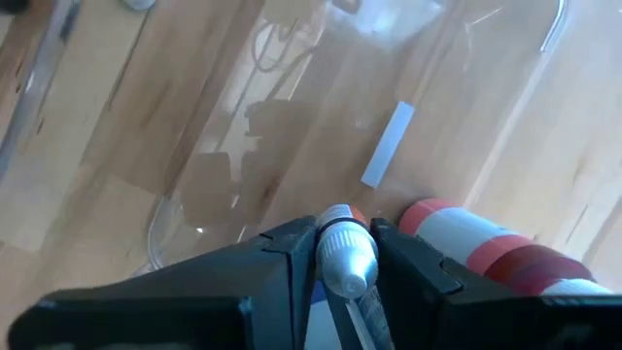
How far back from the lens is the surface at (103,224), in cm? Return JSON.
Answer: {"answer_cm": 14.7}
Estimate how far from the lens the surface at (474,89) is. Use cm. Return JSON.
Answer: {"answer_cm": 16.1}
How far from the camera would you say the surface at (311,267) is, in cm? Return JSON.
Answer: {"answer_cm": 8.8}
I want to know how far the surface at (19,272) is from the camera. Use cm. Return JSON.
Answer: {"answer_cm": 14.5}
